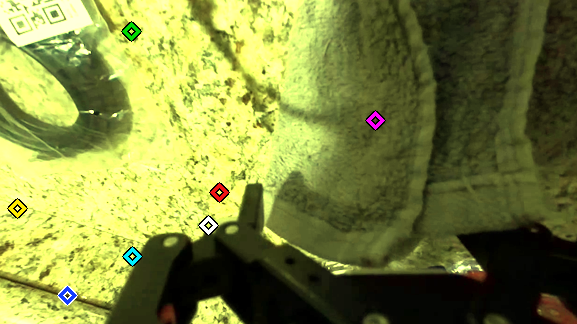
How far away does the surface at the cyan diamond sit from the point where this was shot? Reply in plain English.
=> About 0.387 meters.
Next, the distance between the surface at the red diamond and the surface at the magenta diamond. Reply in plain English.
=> 0.201 meters or so.
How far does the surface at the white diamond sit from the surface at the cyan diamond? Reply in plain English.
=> Just about 0.113 meters.
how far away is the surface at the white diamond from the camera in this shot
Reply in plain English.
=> It's about 0.344 meters away.
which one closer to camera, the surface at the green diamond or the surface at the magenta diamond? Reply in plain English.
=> Closer: the surface at the magenta diamond
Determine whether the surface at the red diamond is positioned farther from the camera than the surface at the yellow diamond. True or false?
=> false
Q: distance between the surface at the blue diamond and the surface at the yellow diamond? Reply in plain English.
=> The distance is about 0.128 meters.
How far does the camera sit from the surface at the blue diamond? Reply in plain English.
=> Somewhere near 0.341 meters.
